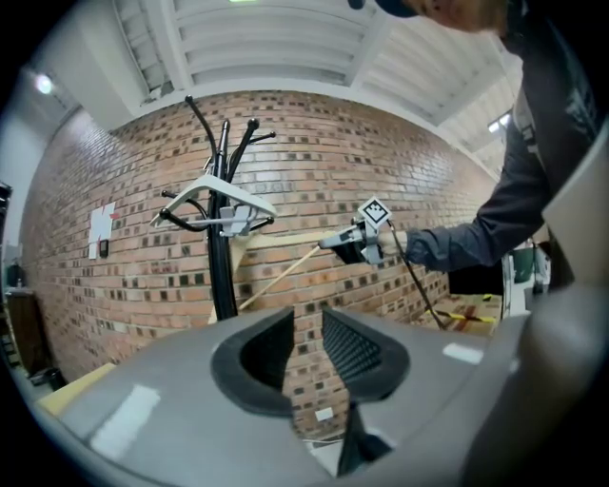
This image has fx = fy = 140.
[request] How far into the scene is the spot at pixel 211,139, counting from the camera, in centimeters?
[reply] About 29.9 cm.
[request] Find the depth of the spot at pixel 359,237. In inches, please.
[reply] Estimated at 12.8 in.
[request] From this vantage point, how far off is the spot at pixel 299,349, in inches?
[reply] It's 20.3 in away.
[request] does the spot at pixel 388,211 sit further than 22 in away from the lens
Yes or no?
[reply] No.
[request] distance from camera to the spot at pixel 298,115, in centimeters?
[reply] 72.0 cm from the camera.
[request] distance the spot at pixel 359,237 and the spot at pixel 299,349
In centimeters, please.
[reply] They're about 52.7 cm apart.
